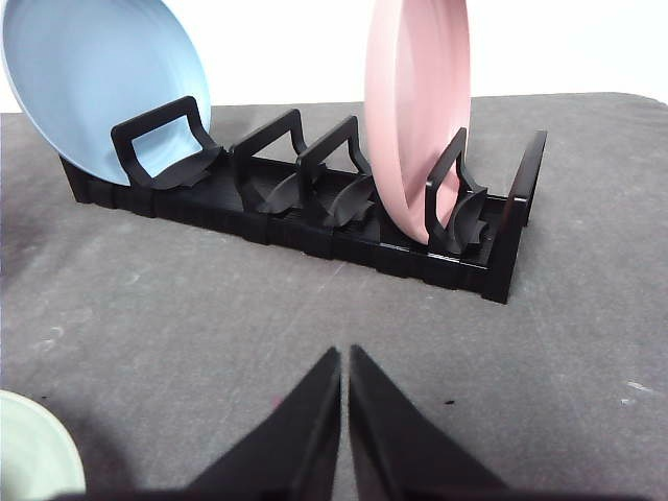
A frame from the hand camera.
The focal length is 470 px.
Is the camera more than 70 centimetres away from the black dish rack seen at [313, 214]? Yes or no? No.
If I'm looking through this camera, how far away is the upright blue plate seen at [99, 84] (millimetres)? 432 millimetres.
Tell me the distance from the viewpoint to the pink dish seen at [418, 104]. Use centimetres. 37.2 centimetres.
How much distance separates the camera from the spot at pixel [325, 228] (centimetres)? 36.0 centimetres.
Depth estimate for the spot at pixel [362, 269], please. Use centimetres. 35.4 centimetres.
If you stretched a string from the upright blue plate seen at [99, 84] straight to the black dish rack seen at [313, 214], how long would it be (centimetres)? 24.5 centimetres.
